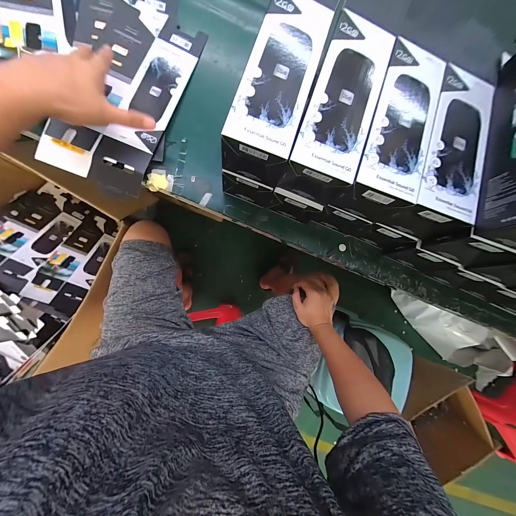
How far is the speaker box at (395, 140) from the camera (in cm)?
29.6
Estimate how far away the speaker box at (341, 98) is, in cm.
29.0
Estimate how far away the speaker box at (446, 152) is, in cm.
30.2
